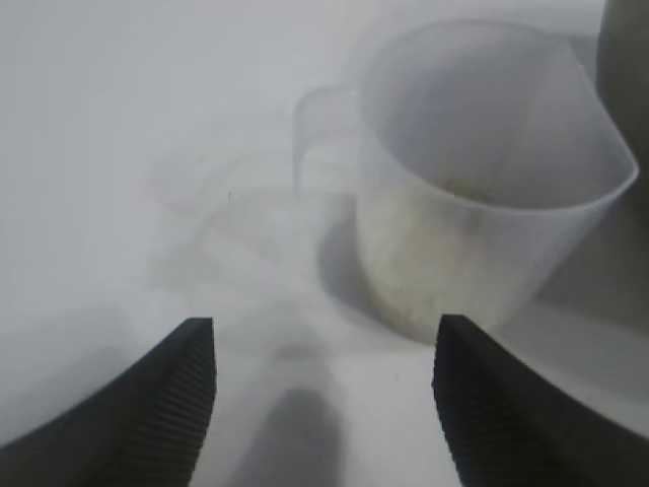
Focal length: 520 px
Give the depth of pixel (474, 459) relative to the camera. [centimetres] 9.9
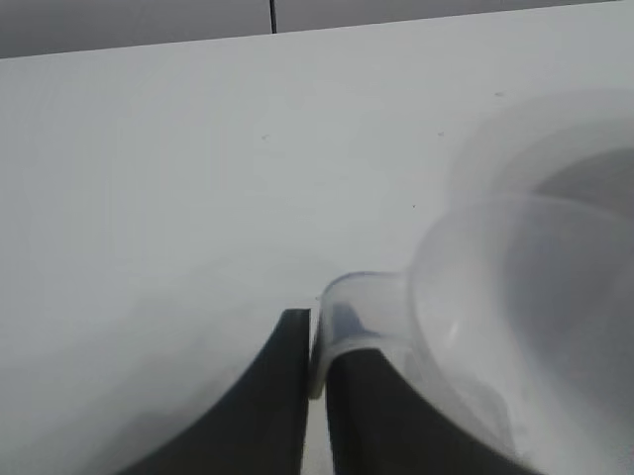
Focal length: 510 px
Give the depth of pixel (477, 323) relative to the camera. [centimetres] 21.0
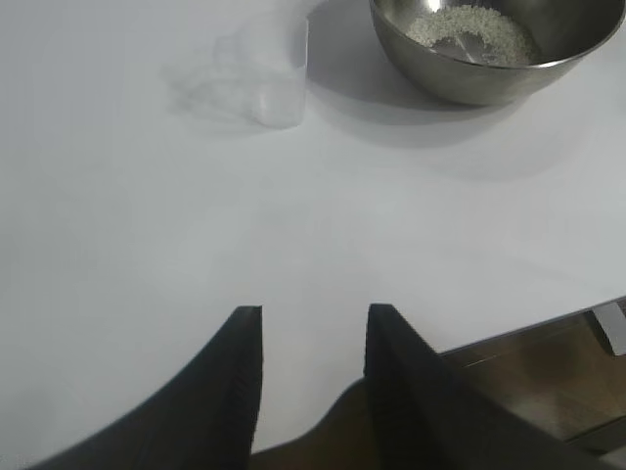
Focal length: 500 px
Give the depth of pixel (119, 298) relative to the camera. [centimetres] 32.7
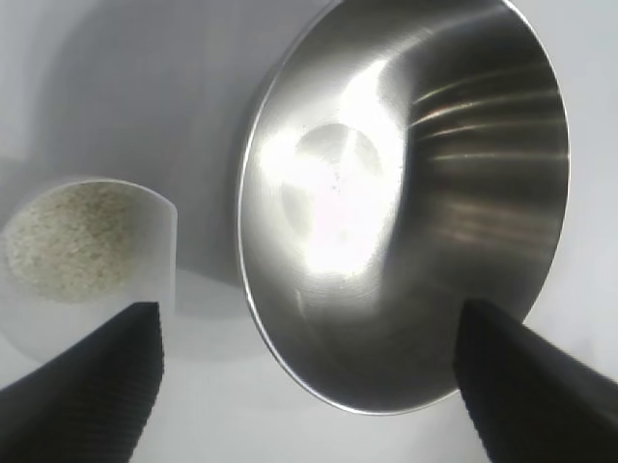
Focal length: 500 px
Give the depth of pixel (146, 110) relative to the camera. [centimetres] 26.8
